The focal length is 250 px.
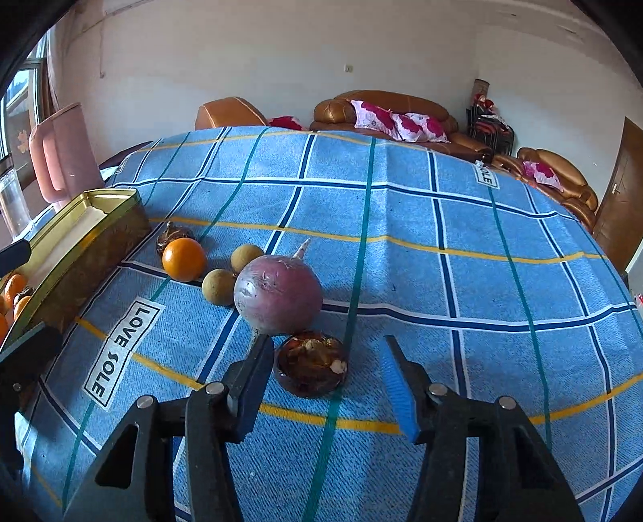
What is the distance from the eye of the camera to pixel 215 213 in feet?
0.84

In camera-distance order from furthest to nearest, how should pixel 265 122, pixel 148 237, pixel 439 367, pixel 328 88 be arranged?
pixel 328 88
pixel 265 122
pixel 148 237
pixel 439 367

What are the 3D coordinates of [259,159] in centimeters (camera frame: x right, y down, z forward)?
(-8.0, -13.2, 29.6)

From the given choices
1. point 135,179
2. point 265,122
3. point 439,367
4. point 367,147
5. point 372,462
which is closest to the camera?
point 372,462

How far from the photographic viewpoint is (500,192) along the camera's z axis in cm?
24.7

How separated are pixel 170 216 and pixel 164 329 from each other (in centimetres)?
16.6

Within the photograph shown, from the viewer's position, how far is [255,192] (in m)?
0.28

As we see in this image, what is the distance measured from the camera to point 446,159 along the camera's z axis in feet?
0.89

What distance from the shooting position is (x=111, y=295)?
0.543 feet

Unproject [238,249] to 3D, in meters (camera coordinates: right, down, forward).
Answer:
(-0.064, -0.009, 0.184)

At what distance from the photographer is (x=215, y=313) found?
16.1 cm

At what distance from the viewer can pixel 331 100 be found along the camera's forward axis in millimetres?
2170

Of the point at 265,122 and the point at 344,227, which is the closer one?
the point at 344,227

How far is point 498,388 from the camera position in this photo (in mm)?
115

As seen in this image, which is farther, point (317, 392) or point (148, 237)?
point (148, 237)

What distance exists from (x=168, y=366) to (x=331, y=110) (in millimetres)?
2531

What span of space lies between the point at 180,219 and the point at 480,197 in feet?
1.16

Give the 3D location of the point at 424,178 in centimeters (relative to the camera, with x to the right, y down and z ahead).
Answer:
(12.1, -10.0, 26.4)

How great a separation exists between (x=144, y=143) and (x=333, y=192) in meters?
2.29

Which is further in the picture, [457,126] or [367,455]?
[457,126]

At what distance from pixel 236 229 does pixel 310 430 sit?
19.4 centimetres

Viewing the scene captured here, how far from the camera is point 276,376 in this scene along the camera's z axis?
0.393 ft

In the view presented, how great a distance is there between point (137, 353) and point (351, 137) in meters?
0.33
